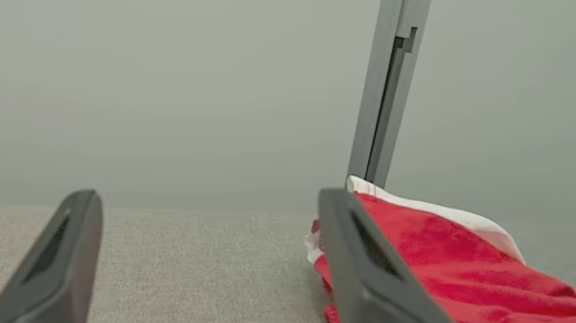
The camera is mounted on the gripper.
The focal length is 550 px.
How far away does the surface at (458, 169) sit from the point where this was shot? 33.2 inches
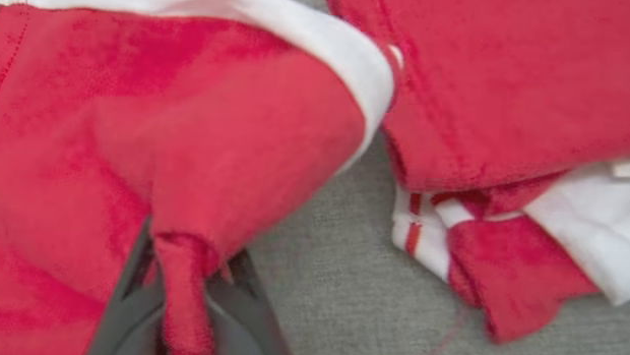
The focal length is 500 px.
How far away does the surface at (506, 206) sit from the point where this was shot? 6.4 inches
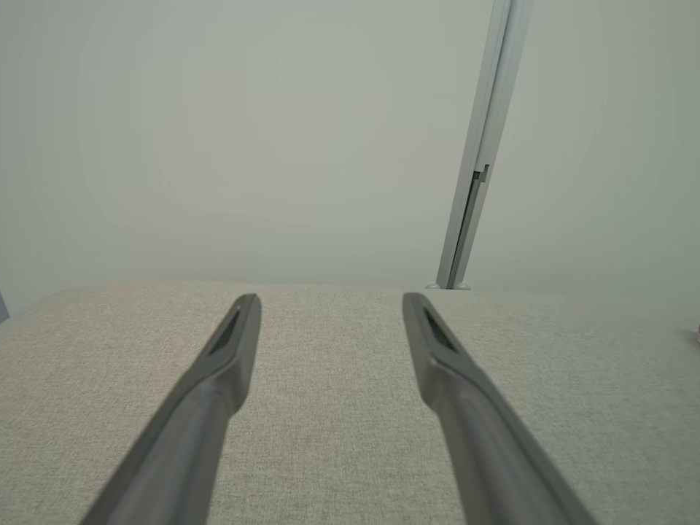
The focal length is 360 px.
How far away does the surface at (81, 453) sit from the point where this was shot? 8.7 inches
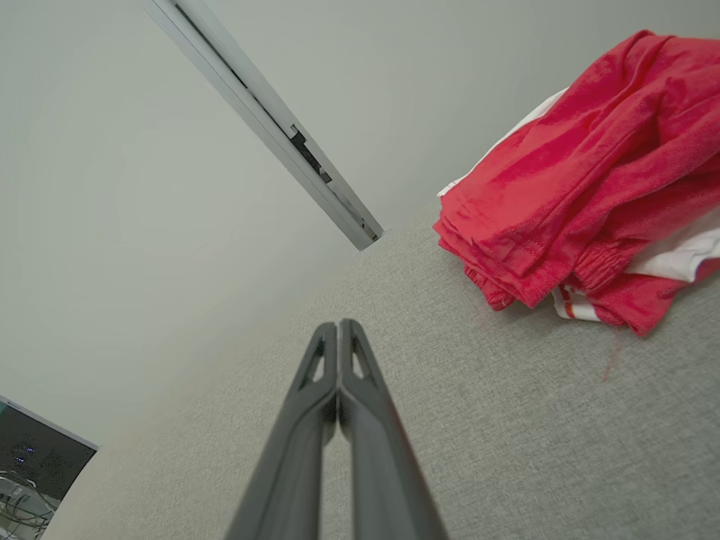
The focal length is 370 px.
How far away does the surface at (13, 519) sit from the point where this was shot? 49.1 inches
